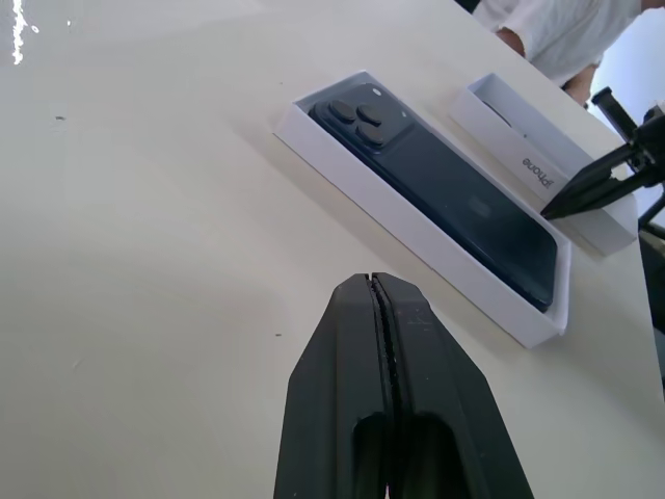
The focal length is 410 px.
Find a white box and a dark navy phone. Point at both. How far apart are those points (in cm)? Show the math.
White box: at (532, 326), depth ≈ 19.8 cm
Dark navy phone: at (361, 116), depth ≈ 21.5 cm
Offset across the image ≈ 13.6 cm
Depth offset = 21.5 - 19.8 = 1.7 cm
Distance = √(offset across the image² + depth offset²) = √(13.6² + 1.7²) = 13.7 cm
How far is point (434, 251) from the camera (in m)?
0.200
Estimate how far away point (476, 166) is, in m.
0.252
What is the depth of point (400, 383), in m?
0.061
